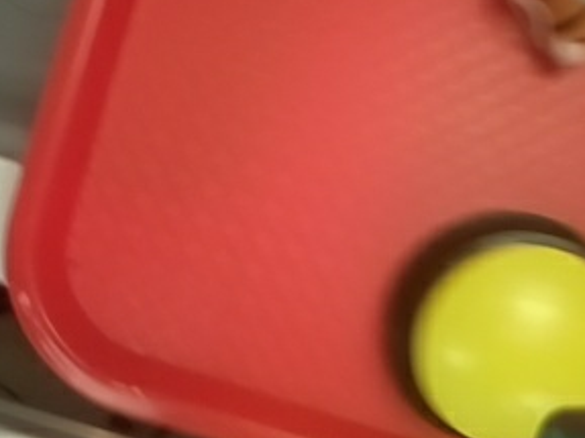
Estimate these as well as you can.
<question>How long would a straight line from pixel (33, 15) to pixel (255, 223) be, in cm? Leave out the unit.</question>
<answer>11</answer>
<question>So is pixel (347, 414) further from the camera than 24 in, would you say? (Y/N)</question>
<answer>N.</answer>
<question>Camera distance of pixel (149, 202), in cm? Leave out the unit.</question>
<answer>24</answer>
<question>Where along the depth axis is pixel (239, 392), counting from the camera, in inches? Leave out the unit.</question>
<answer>10</answer>
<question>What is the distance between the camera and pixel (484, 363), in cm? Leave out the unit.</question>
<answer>21</answer>
